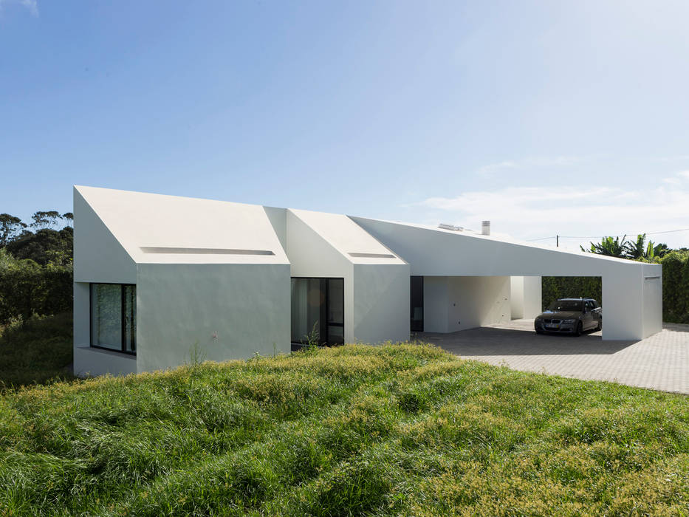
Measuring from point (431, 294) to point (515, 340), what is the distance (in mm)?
3663

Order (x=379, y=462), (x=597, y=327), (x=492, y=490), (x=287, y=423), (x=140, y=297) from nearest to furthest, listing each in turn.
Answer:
1. (x=492, y=490)
2. (x=379, y=462)
3. (x=287, y=423)
4. (x=140, y=297)
5. (x=597, y=327)

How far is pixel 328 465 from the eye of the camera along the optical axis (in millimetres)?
4906

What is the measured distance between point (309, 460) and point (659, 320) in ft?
57.4

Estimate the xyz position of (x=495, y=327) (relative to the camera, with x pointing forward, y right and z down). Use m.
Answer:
(19.84, 6.64, 3.04)

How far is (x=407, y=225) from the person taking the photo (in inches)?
701

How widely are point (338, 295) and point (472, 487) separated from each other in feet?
35.7

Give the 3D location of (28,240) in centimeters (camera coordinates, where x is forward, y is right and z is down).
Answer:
(4472, -3137, -180)

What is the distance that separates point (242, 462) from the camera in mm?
4879

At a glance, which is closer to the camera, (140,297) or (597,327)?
(140,297)

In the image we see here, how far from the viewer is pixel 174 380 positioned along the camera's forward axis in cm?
722

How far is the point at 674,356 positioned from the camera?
39.7 feet

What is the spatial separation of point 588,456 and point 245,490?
3.46m

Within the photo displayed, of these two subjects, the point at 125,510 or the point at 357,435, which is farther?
the point at 357,435

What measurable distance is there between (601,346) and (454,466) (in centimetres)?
1187

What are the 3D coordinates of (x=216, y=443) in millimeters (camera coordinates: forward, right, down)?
(5562, -1587, 2284)

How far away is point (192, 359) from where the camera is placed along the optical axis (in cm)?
1022

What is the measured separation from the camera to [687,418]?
5.43m

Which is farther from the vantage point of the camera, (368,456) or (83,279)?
(83,279)

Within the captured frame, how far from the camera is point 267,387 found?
22.7 ft

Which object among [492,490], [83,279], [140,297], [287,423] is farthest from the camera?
[83,279]

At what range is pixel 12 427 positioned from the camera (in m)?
5.50

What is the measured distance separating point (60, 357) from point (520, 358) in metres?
13.6
